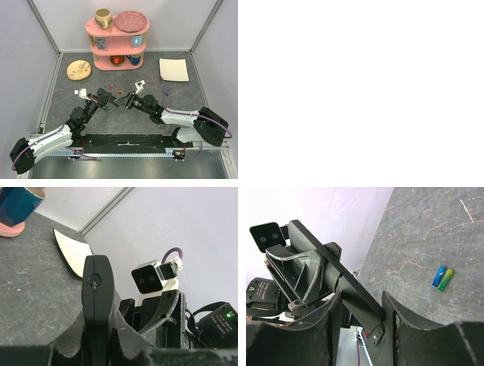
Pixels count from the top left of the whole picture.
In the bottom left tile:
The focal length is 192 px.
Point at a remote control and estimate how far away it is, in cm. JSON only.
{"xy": [97, 293], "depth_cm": 8.2}
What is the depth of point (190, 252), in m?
0.752
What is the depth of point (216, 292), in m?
0.706
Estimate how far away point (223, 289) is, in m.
0.696
